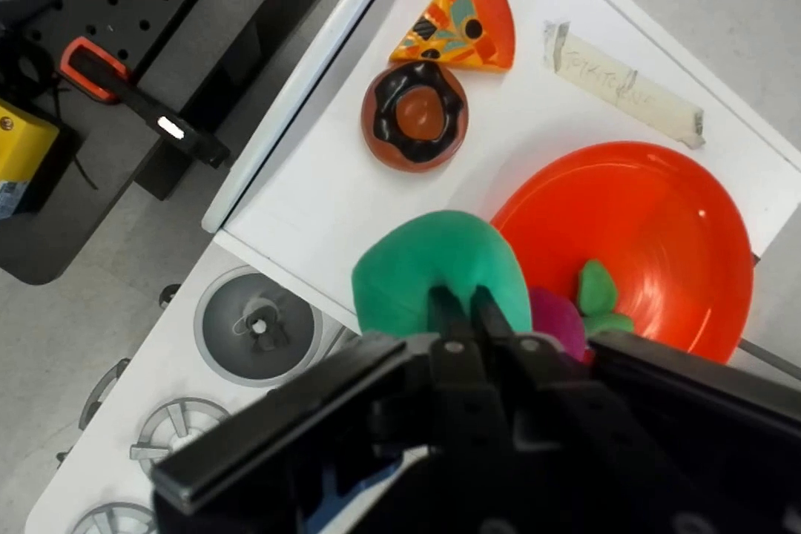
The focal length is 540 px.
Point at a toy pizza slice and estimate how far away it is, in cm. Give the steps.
Position in the image: (463, 38)
Edge pixels: (405, 36), (514, 36)
Size in the image = 514 - 405 = 109 px
Actual size ≈ 6.1 cm
Distance from the camera = focal length · actual size / size in the image = 540 · 6.1 / 109 = 30.2 cm
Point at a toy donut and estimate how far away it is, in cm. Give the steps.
Position in the image: (417, 117)
Edge pixels: (414, 61), (414, 172)
Size in the image = 172 - 61 = 111 px
Actual size ≈ 5.8 cm
Distance from the camera = focal length · actual size / size in the image = 540 · 5.8 / 111 = 28.2 cm
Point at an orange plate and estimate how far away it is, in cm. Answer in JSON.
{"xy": [675, 245], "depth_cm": 34.7}
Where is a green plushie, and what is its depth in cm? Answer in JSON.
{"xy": [441, 253], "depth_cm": 17.4}
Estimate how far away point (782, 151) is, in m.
0.349
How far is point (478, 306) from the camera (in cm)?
15.5
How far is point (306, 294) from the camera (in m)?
0.320
